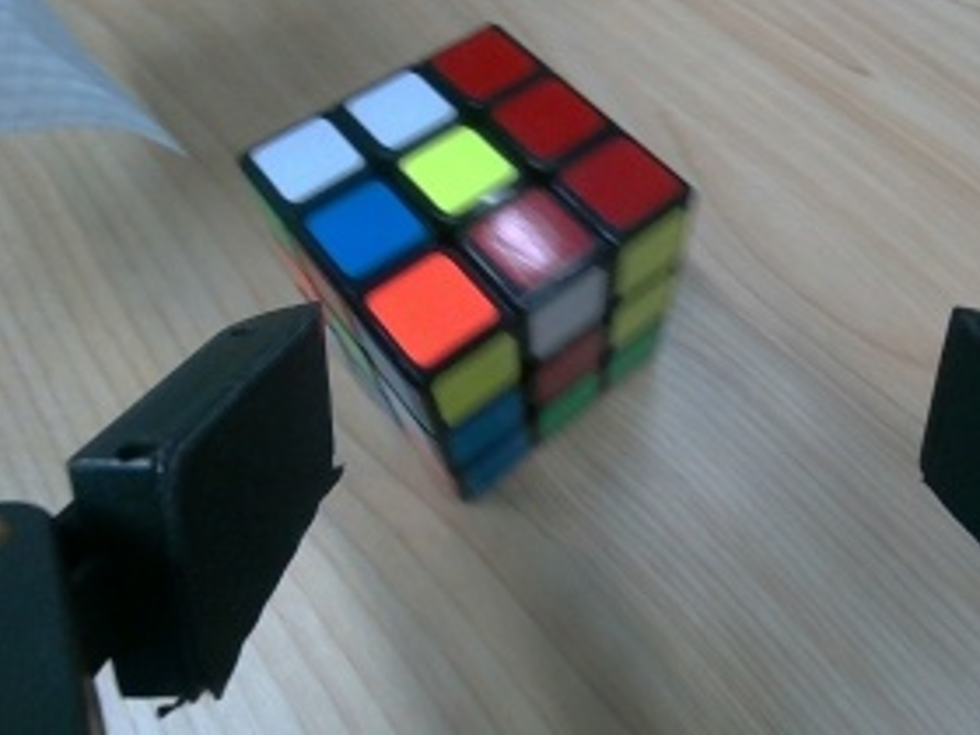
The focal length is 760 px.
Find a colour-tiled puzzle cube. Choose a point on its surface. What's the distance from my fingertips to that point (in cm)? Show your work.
Where the fingertips would meet: pixel (612, 358), depth ≈ 11.2 cm
Colour-tiled puzzle cube: pixel (477, 215), depth ≈ 12.1 cm
Ahead = object depth − fingertip depth = 12.1 − 11.2 = 0.9 cm
Right of the fingertips ≈ -2.1 cm
Down from the fingertips ≈ -2.2 cm
Total distance = √(ahead² + right² + down²) = √(0.9² + (-2.1)² + (-2.2)²) = 3.2 cm
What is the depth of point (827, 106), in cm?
21.2
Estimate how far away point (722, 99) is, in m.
0.213
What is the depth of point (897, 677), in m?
0.137
